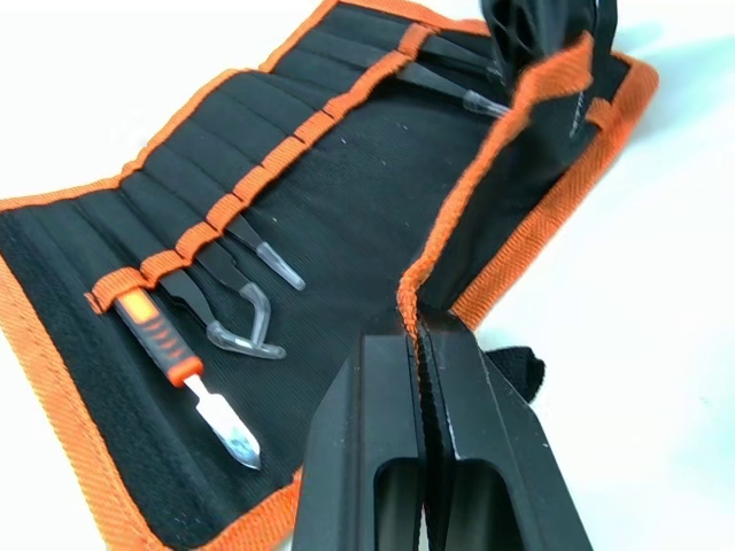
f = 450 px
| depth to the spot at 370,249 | 14cm |
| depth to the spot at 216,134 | 18cm |
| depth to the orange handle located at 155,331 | 13cm |
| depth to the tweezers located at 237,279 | 14cm |
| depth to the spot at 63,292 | 14cm |
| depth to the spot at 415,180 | 15cm |
